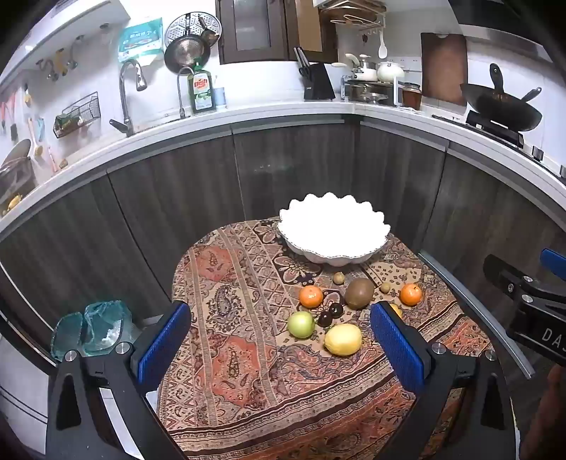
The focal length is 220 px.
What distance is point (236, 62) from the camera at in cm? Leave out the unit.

84.1

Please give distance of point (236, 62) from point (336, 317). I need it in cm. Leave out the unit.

121.8

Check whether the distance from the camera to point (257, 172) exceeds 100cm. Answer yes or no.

no

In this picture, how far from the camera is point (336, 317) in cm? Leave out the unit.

38.5

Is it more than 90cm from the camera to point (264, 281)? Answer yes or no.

no

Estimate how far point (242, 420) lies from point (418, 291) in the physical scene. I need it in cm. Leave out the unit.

39.7

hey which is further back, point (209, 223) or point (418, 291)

point (209, 223)

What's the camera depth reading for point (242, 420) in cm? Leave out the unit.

24.0

